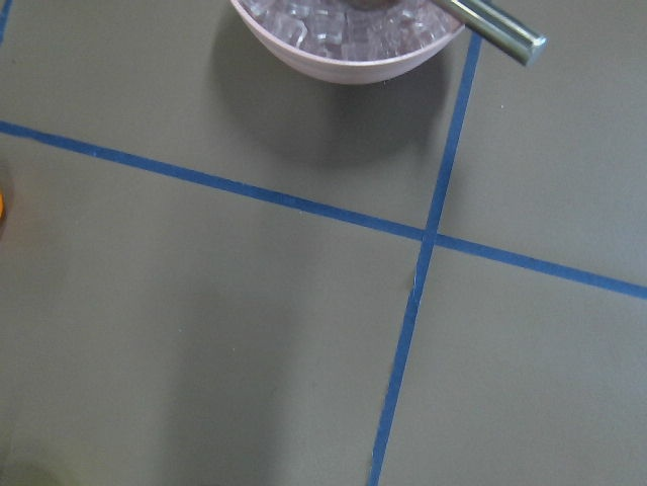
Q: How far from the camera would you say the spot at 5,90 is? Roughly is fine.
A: 0.40 meters.
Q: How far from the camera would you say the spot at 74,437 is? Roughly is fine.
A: 0.37 meters.
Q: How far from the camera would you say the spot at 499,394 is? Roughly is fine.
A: 0.37 meters.
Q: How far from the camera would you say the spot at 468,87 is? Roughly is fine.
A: 0.40 meters.
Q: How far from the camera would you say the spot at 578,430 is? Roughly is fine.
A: 0.37 meters.
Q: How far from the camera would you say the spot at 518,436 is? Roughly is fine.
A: 0.37 meters.
